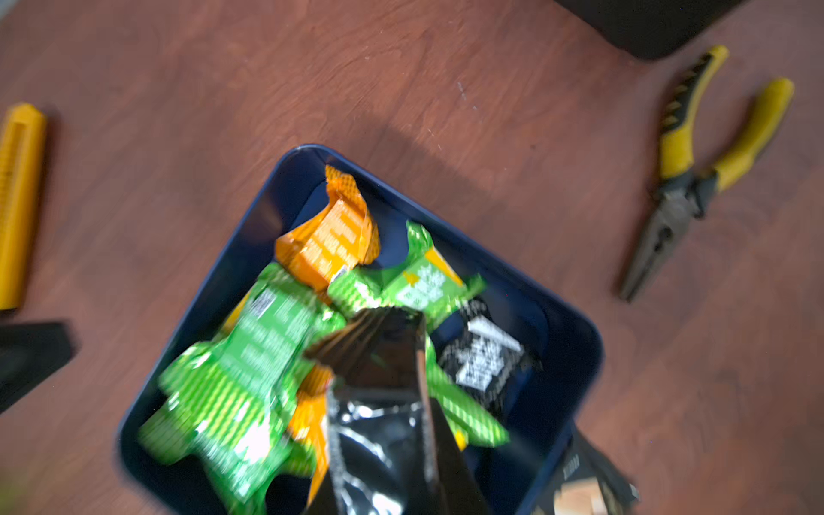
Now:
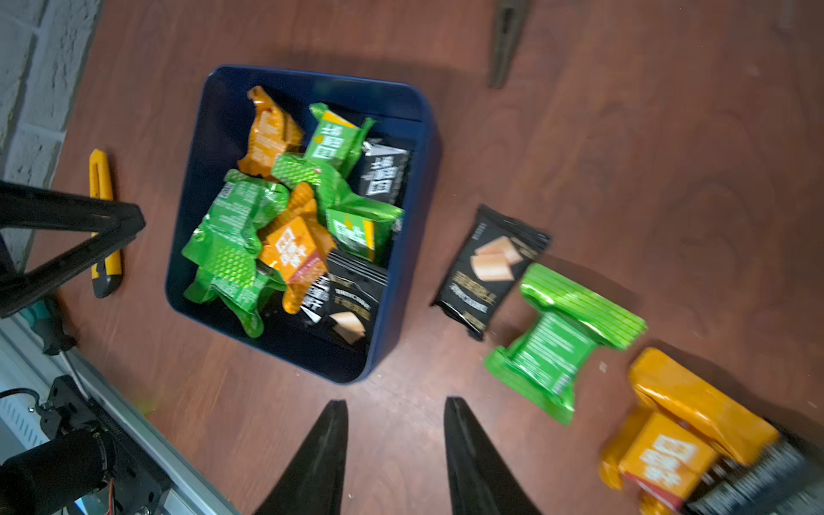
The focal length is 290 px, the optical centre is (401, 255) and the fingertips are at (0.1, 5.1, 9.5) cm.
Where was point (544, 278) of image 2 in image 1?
out of view
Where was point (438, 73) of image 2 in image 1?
[563, 252]
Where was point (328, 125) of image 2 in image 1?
[428, 267]
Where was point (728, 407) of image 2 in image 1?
out of view
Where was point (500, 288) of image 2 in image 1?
out of view
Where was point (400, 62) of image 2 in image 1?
[522, 214]
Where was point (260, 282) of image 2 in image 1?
[277, 456]
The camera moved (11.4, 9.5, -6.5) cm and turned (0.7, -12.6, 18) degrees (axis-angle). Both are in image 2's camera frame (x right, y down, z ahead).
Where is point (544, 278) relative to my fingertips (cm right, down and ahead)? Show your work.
Match in image 1: out of view, so can't triangulate
Depth by eye: about 19.3 cm
Right of the camera = (x - centre x) * depth / focal length = (544 - 401) * 19.3 / 290 = 9.5 cm
Down from the camera = (y - centre y) * depth / focal length = (278 - 255) * 19.3 / 290 = 1.5 cm
Offset = (right, down, depth) - fingertips = (9.5, 1.5, 19.3) - (0.1, 5.1, 9.5) = (9.4, -3.6, 9.8) cm
Between the fingers? no
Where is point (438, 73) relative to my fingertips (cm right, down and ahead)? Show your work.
Match in image 1: (563, 252)
Lens distortion: small
Corrected for the turn = (563, 252) rotated by (-0.7, 12.6, -18) degrees = (648, 186)
Disparity in x = 648 - 438 = 210 px
Pixels from centre = 648 - 401 = 247 px
Depth = (focal length * move right - pixels from centre * move ahead) / disparity = (290 * 11.4 - 247 * (-6.5)) / 210 = (3306 - (-1605.5)) / 210 = 4911.5 / 210 = 23.4 cm
Right of the camera: about 3.0 cm
Down from the camera: about -13.7 cm
Offset = (right, down, depth) - fingertips = (3.0, -13.7, 23.4) - (0.1, 5.1, 9.5) = (2.9, -18.8, 13.9) cm
Between the fingers? no
